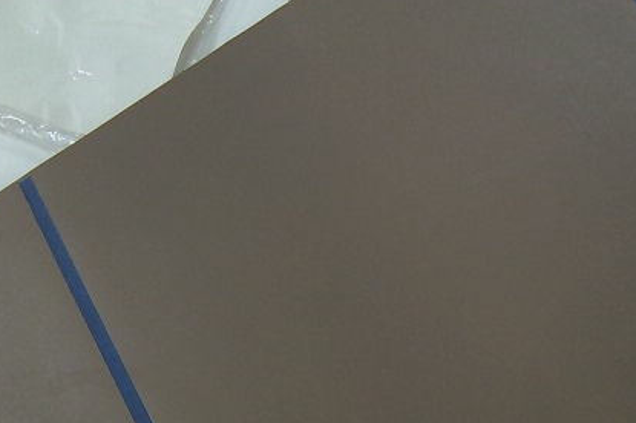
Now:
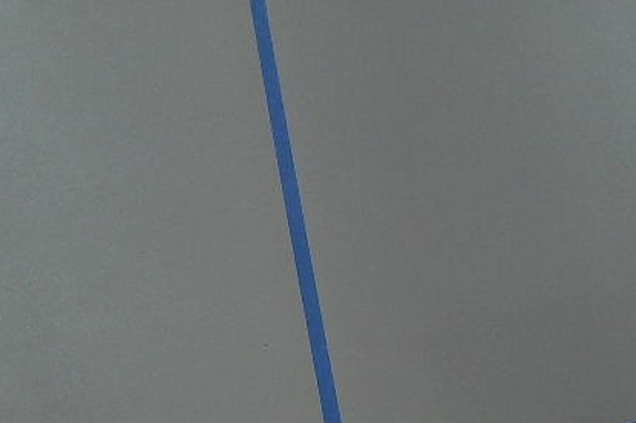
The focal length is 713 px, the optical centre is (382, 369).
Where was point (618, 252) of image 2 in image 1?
[482, 390]
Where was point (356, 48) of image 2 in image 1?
[169, 277]
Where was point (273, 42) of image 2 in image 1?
[91, 298]
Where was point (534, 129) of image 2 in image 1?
[360, 296]
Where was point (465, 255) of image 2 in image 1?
out of view
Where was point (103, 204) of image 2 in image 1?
out of view
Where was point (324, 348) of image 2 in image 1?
out of view
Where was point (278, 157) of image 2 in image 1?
[129, 410]
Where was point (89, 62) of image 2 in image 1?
out of view
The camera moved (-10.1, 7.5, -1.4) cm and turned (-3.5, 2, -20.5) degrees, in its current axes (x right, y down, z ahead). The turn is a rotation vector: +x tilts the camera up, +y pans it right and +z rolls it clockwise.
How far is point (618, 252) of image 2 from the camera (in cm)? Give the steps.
Match in image 1: (482, 390)
Lens distortion: small
Corrected for the turn = (482, 390) rotated by (3.5, -2, 20.5) degrees = (451, 376)
Disparity in x = 451 − 618 = -167 px
Pixels from centre = 451 − 382 = 69 px
Depth = (focal length × move right − pixels from centre × move ahead) / disparity = (713 × (-10.1) − 69 × (-1.4)) / (-167) = (-7201.3 − (-96.6)) / (-167) = -7104.7 / (-167) = 42.5 cm
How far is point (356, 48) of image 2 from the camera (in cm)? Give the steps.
Match in image 1: (169, 277)
Lens distortion: small
Corrected for the turn = (169, 277) rotated by (3.5, -2, 20.5) degrees = (194, 157)
Disparity in x = 194 − 356 = -162 px
Pixels from centre = 194 − 382 = -188 px
Depth = (focal length × move right − pixels from centre × move ahead) / disparity = (713 × (-10.1) − (-188) × (-1.4)) / (-162) = (-7201.3 − 263.2) / (-162) = -7464.5 / (-162) = 46.1 cm
